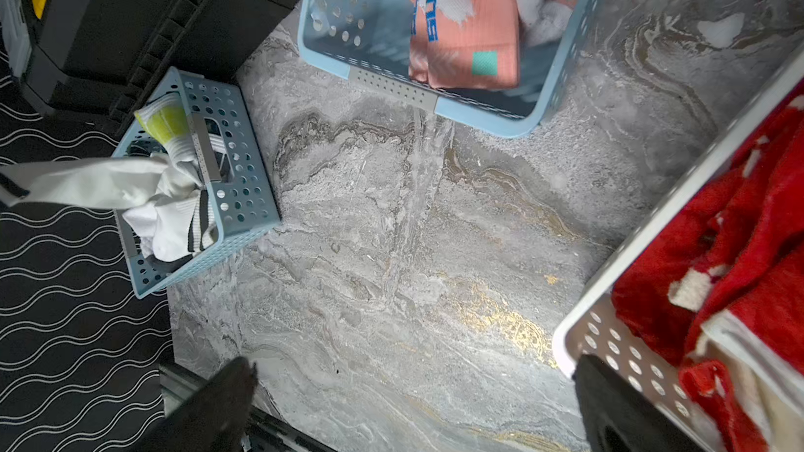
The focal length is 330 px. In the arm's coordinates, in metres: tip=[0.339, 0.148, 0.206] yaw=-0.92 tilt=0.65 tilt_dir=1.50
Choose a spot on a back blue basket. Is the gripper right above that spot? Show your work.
Back blue basket: pixel (356, 20)
Spot straight below the gripper: (542, 245)
Gap right in the picture ≈ -0.167 m
Gap up in the picture ≈ 0.187 m
Picture right, in the arm's axes = (cos(yaw), sin(yaw)) = (cos(-0.92), sin(-0.92)) = (0.606, -0.796)
Picture up, in the arm's axes = (-sin(yaw), cos(yaw)) = (0.796, 0.606)
Move = gap right · picture right + gap up · picture up = -0.167 · (0.606, -0.796) + 0.187 · (0.796, 0.606) = (0.048, 0.246) m
New position = tip + move = (0.339, 0.148) + (0.048, 0.246) = (0.387, 0.394) m
Distance to move = √(0.048² + 0.246²) = 0.251 m
Lined up (within 0.02 m)? 0.251 ≥ 0.02, so no
